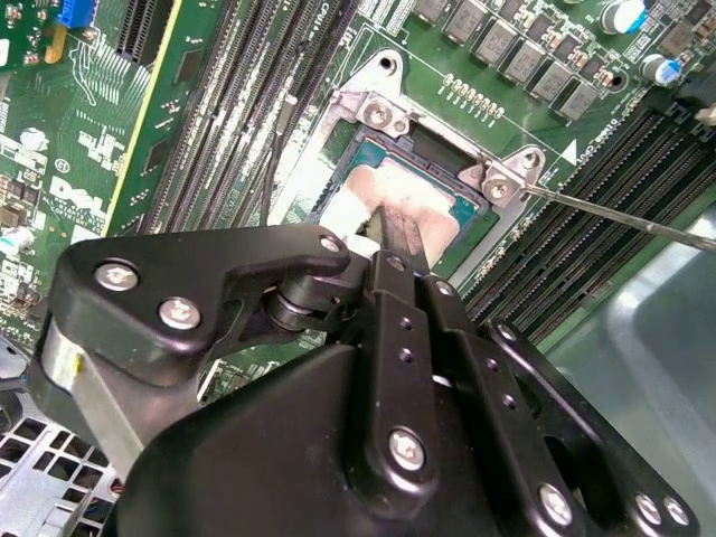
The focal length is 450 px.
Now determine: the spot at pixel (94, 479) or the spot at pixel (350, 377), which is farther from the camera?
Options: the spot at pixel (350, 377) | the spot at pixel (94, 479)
the spot at pixel (94, 479)
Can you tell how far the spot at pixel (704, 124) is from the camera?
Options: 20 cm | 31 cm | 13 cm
13 cm
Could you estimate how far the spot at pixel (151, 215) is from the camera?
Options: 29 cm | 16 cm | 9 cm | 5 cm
16 cm
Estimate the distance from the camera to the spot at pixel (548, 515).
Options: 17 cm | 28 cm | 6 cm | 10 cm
6 cm
